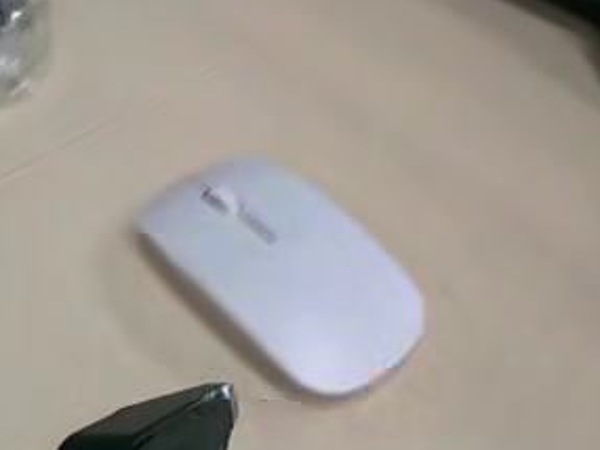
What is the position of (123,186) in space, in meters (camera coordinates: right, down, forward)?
(-0.067, -0.014, 0.342)

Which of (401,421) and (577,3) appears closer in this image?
(401,421)

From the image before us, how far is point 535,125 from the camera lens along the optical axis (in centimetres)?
34.4

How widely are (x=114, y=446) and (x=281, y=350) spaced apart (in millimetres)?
196

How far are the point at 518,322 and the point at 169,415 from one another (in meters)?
0.206

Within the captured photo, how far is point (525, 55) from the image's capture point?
0.377 m

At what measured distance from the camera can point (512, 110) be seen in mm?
352

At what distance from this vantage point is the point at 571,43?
38.0cm

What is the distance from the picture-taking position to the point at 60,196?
13.43 inches

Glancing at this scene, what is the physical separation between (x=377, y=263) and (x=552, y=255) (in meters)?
0.063

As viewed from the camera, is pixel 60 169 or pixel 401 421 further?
pixel 60 169

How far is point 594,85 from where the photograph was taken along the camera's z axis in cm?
35.7

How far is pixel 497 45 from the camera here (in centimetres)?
38.4

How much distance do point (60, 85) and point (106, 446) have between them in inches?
13.13

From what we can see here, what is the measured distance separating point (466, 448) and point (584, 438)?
36mm

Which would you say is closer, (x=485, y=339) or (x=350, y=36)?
(x=485, y=339)

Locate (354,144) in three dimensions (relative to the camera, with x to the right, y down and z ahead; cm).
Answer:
(2.3, -3.2, 34.6)

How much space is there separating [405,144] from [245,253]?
3.40 inches

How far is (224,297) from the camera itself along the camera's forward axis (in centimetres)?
28.8

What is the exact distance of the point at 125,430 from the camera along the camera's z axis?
8.1 cm

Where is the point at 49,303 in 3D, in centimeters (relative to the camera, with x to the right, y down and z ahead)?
(-8.5, 2.8, 30.2)
